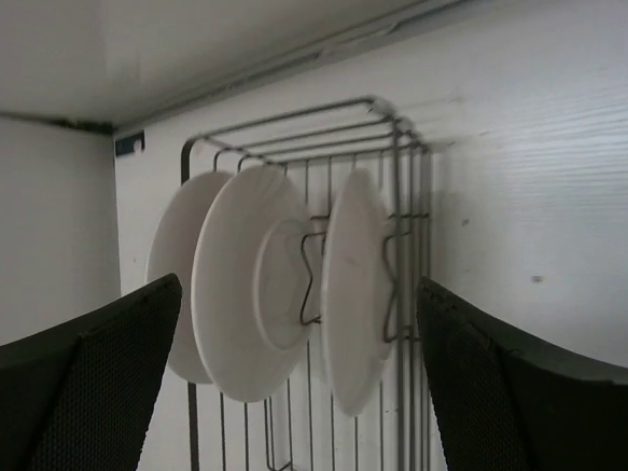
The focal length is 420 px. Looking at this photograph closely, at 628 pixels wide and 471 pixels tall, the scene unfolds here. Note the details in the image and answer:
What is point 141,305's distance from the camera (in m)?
0.117

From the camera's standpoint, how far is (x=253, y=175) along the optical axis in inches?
12.80

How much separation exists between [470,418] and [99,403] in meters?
0.085

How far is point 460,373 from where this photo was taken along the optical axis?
4.02 inches

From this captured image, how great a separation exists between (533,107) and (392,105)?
123 mm

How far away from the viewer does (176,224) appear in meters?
0.329

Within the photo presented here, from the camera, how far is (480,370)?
90 millimetres

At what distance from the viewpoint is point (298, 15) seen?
0.406 m

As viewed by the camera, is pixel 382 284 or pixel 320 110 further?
pixel 320 110

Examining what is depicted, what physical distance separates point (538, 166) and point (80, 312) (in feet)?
2.667

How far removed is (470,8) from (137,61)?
0.378 meters

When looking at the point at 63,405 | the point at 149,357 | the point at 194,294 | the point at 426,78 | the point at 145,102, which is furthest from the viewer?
the point at 145,102

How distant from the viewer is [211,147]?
0.577 metres

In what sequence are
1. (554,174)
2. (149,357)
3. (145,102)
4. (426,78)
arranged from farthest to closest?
1. (145,102)
2. (426,78)
3. (554,174)
4. (149,357)

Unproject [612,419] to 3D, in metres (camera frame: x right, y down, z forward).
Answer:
(0.037, 0.023, 0.051)

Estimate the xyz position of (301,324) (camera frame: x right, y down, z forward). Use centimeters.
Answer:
(-1.1, 7.8, 36.7)

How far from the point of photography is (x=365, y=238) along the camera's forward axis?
27.1 cm

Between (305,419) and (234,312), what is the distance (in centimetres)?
25.7

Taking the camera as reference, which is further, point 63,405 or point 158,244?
point 158,244

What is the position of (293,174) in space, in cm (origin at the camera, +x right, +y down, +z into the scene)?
(-2.3, -7.0, 48.1)

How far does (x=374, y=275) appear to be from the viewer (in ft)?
0.898

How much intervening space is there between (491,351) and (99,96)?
0.693 m

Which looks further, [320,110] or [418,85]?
[320,110]
